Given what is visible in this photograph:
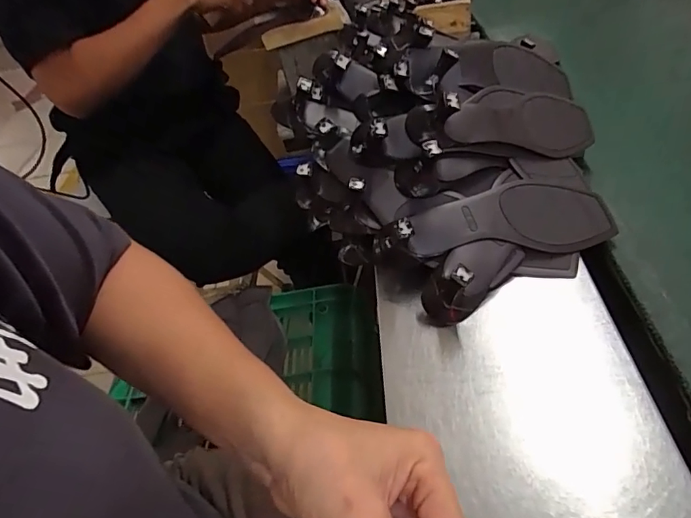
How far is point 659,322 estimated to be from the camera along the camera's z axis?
399 mm

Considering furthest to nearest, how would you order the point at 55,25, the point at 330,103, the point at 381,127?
the point at 55,25
the point at 330,103
the point at 381,127

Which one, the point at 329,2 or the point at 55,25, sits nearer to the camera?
the point at 55,25

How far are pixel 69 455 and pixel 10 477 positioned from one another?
2.1 cm

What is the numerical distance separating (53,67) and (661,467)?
3.100 ft

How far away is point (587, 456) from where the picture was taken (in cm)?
31.9

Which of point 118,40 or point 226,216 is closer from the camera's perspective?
point 118,40

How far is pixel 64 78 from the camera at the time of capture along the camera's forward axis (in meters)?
0.829

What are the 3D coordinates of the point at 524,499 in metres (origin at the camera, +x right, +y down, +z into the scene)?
(0.118, 0.158, 0.309)

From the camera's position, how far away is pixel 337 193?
49.6cm

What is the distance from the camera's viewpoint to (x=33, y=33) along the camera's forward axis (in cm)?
81.0

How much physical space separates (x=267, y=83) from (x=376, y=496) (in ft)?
4.701

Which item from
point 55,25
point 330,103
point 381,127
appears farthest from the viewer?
point 55,25

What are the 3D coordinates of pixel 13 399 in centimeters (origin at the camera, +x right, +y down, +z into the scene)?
(-12.7, 5.4, 19.7)

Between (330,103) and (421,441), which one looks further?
(330,103)

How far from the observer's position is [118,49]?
0.856 m

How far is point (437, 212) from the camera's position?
1.479ft

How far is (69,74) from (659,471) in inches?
37.49

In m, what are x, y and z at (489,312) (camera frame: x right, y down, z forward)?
(0.130, 0.048, 0.423)

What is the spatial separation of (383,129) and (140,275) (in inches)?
9.33

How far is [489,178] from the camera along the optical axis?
0.474m

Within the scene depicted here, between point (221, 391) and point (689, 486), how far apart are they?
30.3cm

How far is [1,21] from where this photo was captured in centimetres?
81.4
